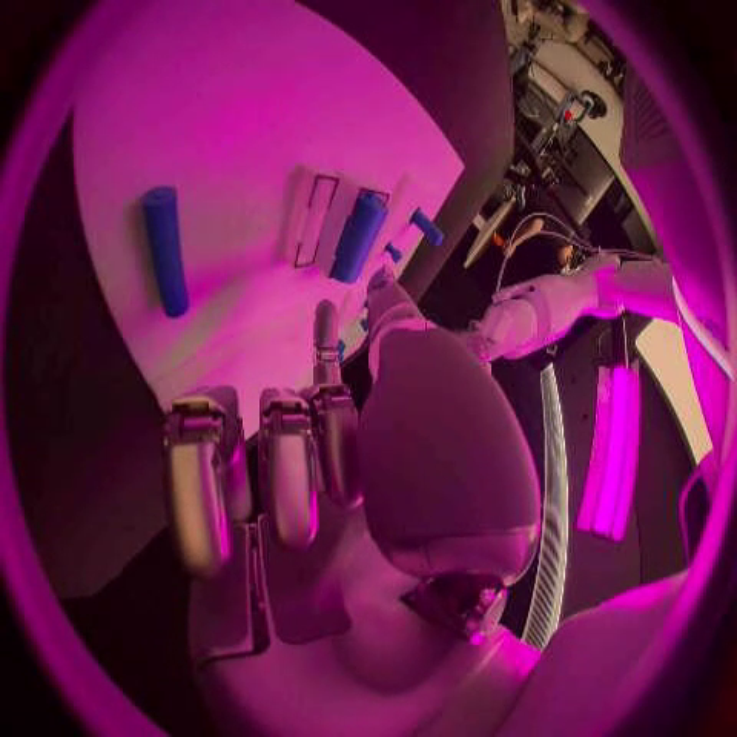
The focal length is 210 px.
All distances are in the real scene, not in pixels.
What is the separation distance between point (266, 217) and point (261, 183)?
0.062 ft

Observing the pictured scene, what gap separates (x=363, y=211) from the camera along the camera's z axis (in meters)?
0.128

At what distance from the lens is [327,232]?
0.137 m

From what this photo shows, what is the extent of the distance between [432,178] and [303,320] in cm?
20.8

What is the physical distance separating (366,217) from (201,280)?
0.365ft

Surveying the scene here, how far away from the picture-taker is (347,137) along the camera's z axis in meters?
0.101

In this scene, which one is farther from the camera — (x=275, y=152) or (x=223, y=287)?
(x=223, y=287)

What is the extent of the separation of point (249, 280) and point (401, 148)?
0.151 meters

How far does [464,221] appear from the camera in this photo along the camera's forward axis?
47.6 centimetres

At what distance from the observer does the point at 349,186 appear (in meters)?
0.115

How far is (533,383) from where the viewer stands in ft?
6.968

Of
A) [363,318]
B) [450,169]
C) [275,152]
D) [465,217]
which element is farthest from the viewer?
[465,217]

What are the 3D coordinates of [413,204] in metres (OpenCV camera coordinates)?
(0.061, -0.158, 0.219)

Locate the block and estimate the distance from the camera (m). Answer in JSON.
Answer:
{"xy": [363, 234], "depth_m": 0.141}

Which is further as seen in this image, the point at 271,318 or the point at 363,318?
the point at 363,318

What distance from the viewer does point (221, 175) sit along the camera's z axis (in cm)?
6.7

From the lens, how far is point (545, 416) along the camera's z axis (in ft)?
6.510

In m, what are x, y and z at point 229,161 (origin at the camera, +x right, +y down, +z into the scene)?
(-0.062, -0.076, 0.065)

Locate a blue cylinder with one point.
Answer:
[165, 247]
